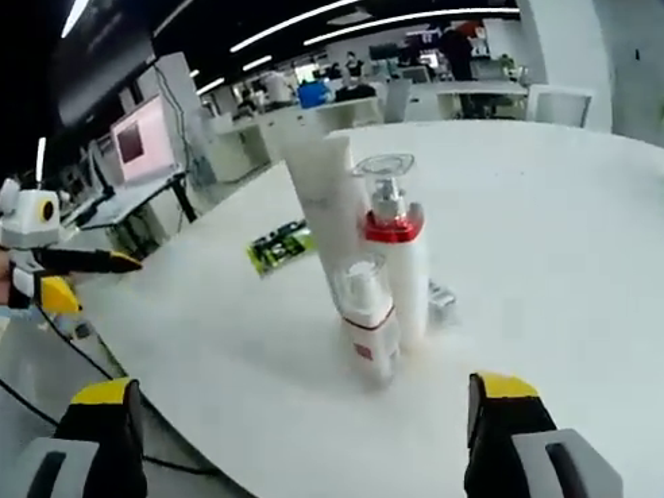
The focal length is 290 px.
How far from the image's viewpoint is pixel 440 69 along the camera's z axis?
367.0 centimetres

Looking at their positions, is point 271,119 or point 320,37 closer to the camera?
point 271,119

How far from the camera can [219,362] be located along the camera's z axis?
28.5 centimetres

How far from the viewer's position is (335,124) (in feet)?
8.947

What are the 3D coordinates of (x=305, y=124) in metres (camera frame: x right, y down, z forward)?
(-0.241, -1.242, 2.668)

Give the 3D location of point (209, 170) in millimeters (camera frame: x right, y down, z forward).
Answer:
(-1787, -1180, 3867)

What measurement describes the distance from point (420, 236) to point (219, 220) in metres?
0.571

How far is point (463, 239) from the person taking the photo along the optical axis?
1.182 ft

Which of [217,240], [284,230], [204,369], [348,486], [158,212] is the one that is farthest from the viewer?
[158,212]

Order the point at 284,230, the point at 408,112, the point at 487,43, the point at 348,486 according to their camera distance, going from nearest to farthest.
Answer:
the point at 348,486, the point at 284,230, the point at 408,112, the point at 487,43

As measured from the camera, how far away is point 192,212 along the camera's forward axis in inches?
36.24

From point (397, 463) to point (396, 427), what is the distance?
0.032 meters

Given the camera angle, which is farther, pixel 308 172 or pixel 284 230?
pixel 284 230

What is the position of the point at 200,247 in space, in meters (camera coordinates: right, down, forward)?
(-0.273, -0.004, 0.553)

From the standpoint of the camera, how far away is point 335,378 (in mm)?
241

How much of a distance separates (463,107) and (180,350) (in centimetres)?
355.8

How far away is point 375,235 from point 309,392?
15.1 centimetres

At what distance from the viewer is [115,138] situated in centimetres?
74.2

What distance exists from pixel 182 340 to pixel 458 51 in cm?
425.8

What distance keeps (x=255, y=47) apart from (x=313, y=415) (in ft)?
19.440

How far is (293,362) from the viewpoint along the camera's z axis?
0.873 feet

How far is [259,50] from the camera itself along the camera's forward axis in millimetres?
4401

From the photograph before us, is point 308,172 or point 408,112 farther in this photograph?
point 408,112
